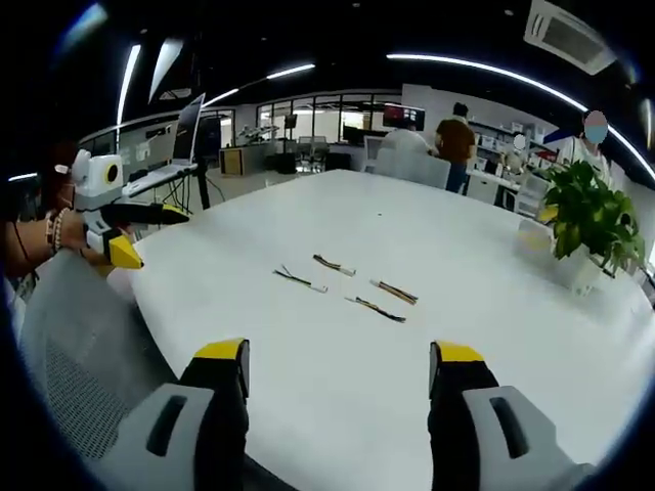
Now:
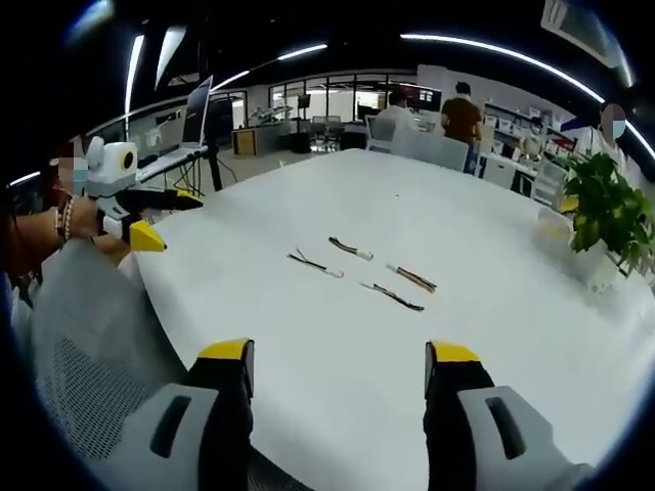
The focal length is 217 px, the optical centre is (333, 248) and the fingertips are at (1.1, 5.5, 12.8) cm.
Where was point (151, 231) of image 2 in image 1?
[130, 248]
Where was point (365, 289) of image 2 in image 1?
[349, 303]
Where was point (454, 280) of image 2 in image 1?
[436, 292]
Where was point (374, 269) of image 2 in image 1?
[356, 284]
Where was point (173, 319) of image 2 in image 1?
[164, 333]
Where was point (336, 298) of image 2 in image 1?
[320, 312]
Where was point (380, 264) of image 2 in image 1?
[363, 279]
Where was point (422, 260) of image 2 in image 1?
[403, 274]
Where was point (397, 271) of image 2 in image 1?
[379, 285]
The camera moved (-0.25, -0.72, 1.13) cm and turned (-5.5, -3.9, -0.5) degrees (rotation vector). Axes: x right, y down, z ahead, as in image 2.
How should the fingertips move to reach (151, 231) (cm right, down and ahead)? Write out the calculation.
Match in image 1: (130, 248)
Lens distortion: too large to triangulate
Estimated depth ≈ 16.6 cm
Right of the camera ≈ -19.0 cm
Down from the camera ≈ -1.8 cm
Offset = (right, down, depth) − fingertips = (-19.0, -1.8, 16.6) − (1.1, 5.5, 12.8) = (-20.1, -7.3, 3.8) cm
Between the fingers? no
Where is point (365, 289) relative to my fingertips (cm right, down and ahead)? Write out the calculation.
Match in image 1: (349, 303)
Lens distortion: small
Corrected for the turn = (349, 303) rotated by (5.5, 3.9, 0.5) degrees = (363, 282)
Shift in y = 282 − 289 = -7 px, too small to triangulate
Estimated depth ≈ 29.0 cm
Right of the camera ≈ 4.4 cm
Down from the camera ≈ 5.6 cm
Offset = (right, down, depth) − fingertips = (4.4, 5.6, 29.0) − (1.1, 5.5, 12.8) = (3.3, 0.1, 16.2) cm
Between the fingers? no
